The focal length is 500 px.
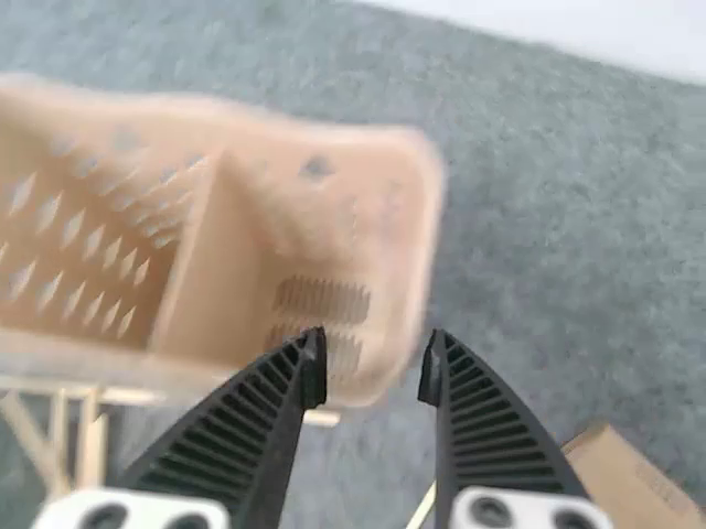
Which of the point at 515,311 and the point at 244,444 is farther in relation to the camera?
the point at 515,311

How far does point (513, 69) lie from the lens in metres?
0.33

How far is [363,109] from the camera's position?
1.086ft

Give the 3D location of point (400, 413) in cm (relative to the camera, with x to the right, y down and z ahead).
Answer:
(2.8, 8.5, 27.5)

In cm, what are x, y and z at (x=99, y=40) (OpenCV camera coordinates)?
(-17.7, -15.6, 35.8)

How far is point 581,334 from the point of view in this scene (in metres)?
0.28

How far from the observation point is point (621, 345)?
0.28 m

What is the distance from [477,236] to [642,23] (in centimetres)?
17.3

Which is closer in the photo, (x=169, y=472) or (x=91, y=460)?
(x=169, y=472)

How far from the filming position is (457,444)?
9.1 centimetres

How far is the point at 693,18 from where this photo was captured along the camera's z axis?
30.3cm

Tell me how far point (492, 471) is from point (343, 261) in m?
0.21

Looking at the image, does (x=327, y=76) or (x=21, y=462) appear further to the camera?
(x=327, y=76)

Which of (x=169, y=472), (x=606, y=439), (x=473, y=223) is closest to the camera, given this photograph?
(x=169, y=472)

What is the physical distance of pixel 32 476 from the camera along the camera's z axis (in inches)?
11.05

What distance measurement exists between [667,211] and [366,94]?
199mm

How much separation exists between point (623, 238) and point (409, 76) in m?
0.17

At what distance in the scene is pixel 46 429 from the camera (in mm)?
288

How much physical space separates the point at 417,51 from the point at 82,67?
233 millimetres

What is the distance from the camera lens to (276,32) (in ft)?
1.15

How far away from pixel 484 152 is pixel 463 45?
81mm

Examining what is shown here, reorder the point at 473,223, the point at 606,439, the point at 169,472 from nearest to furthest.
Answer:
the point at 169,472 → the point at 606,439 → the point at 473,223

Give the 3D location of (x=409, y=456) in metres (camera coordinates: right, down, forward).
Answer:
(0.032, 0.105, 0.268)
